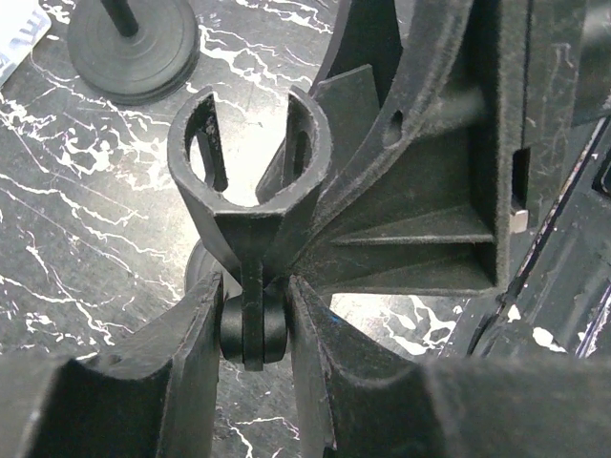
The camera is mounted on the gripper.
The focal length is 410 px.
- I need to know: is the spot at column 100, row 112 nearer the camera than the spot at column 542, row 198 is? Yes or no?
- no
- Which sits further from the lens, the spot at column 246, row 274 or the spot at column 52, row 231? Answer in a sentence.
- The more distant is the spot at column 52, row 231.
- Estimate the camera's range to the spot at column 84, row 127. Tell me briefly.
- Roughly 325 mm from the viewpoint.
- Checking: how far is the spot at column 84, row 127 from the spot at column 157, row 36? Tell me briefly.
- About 95 mm.
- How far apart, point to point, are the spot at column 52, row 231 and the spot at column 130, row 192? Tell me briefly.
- Around 70 mm.
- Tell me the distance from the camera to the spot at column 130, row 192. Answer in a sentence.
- That's 324 mm.
